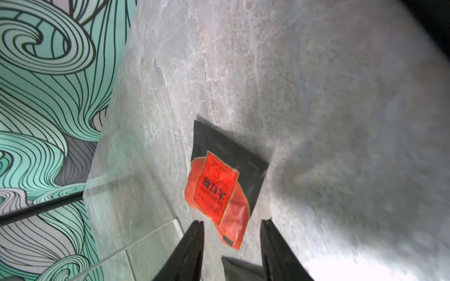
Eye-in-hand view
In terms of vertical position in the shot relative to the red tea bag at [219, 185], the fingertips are further down.
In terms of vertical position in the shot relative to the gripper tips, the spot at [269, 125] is further up.
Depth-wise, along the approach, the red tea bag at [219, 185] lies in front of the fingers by 0.04 metres.
